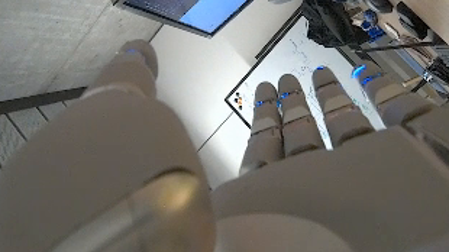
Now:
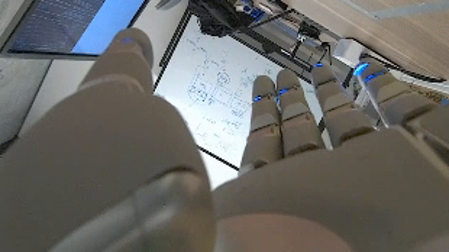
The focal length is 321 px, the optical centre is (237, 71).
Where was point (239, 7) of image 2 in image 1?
[357, 22]
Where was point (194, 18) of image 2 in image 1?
[304, 20]
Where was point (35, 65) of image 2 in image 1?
[148, 24]
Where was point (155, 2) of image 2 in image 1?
out of view
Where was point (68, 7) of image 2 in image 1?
out of view
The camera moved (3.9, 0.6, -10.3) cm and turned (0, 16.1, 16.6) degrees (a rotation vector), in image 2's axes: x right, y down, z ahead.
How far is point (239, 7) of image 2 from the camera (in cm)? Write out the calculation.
In image 1: (357, 22)
Lens distortion: small, but non-square pixels can throw off triangulation
Estimated depth ≈ 179.5 cm
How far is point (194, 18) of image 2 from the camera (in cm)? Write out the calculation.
In image 1: (304, 20)
Lens distortion: small
With the camera's turn undone = (304, 20) rotated by (0, -16.1, -16.6) degrees = (197, 17)
Parallax in x = 197 - 194 = 3 px, too small to triangulate
Estimated depth ≈ 221.8 cm
